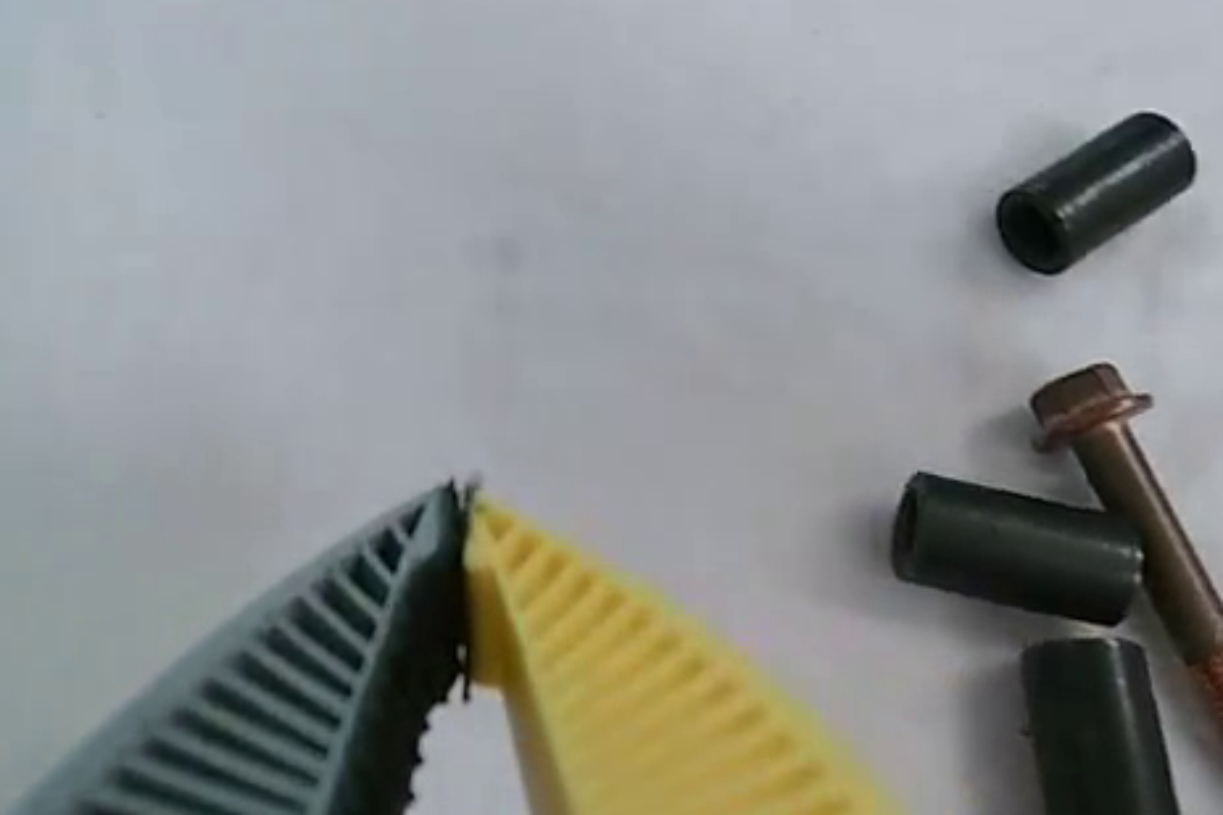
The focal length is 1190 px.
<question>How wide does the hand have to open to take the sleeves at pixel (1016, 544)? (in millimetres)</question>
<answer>roughly 18 millimetres</answer>
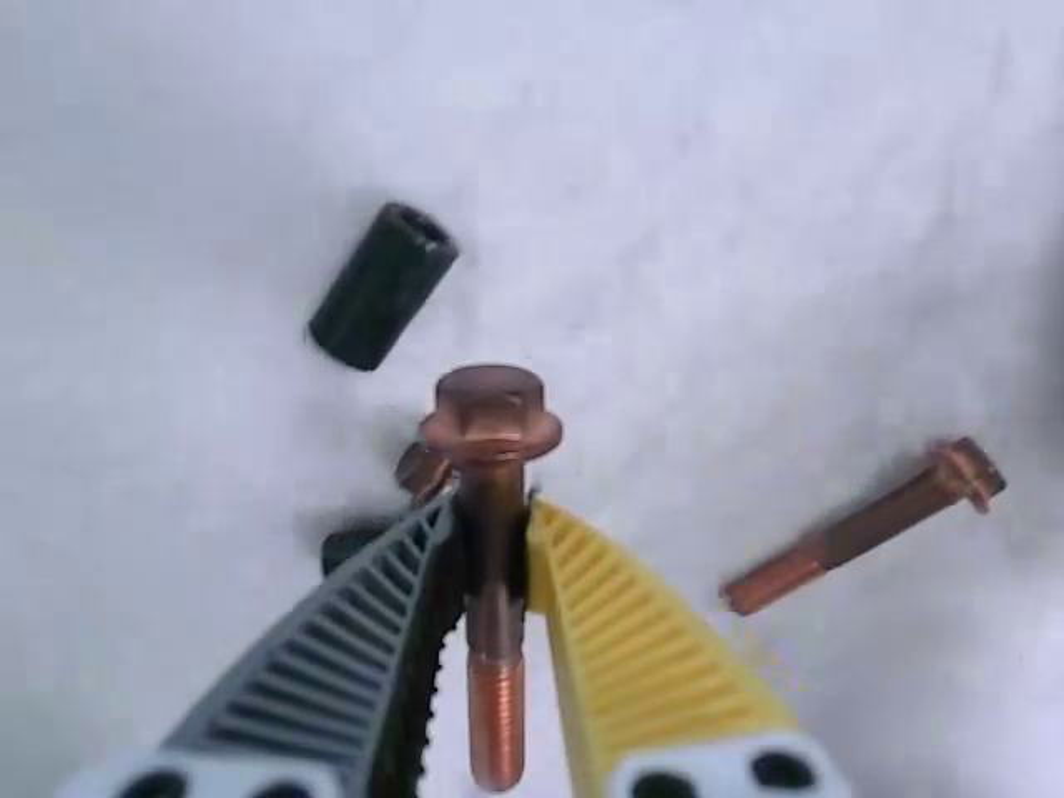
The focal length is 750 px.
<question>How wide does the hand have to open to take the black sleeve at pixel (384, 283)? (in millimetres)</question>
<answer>roughly 18 millimetres</answer>
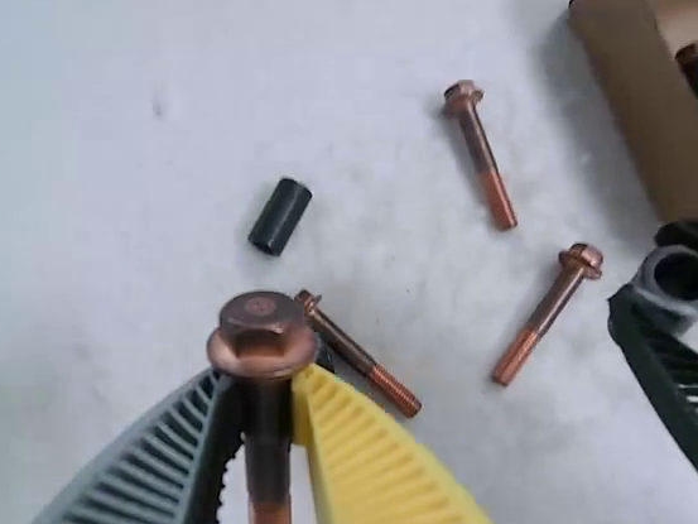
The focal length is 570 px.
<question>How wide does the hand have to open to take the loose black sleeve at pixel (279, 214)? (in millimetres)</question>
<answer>roughly 18 millimetres</answer>
